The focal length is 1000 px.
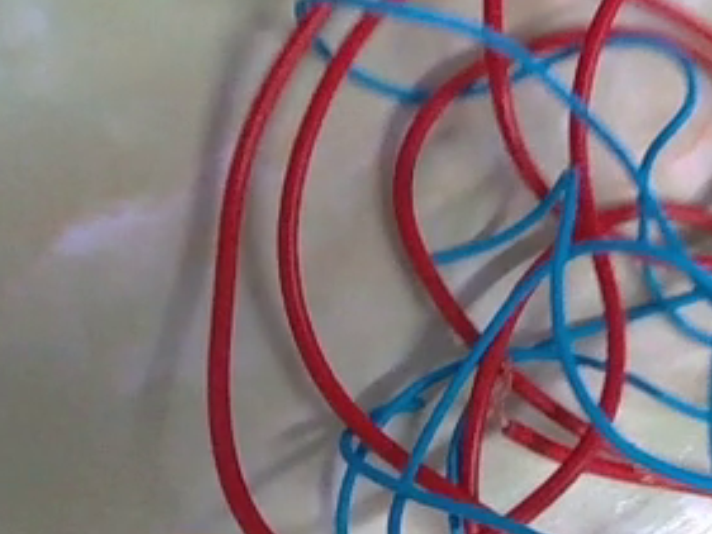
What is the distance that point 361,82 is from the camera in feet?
0.558

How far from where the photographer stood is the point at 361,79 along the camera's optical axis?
0.558 feet

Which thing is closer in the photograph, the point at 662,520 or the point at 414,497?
the point at 414,497

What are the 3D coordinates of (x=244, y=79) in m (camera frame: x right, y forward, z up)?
(-0.018, 0.166, 0.031)

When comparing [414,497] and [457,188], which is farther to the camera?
[457,188]

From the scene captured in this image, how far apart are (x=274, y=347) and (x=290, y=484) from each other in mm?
21

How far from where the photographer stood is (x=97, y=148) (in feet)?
0.522

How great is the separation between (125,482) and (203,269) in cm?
3.4

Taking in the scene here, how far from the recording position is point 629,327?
6.98 inches

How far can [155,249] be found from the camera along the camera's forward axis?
16.0 cm

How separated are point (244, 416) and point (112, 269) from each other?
30 millimetres

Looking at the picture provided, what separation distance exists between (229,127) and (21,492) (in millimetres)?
62

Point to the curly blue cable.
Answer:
(561, 221)

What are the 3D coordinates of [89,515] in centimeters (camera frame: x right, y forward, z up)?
(-3.8, 15.3, -3.6)

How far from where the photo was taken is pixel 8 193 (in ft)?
0.510

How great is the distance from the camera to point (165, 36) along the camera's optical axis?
16.4 cm

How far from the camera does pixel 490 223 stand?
0.173 m
